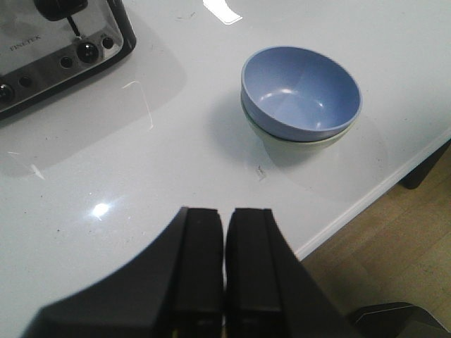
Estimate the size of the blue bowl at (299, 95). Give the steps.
Real size ≈ 13.2 cm
Opposite edges: (242, 94), (359, 94)
Size in pixels = 359 - 242 = 117 px
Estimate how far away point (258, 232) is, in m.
0.10
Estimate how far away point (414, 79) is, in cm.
46.5
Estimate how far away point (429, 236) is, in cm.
113.7
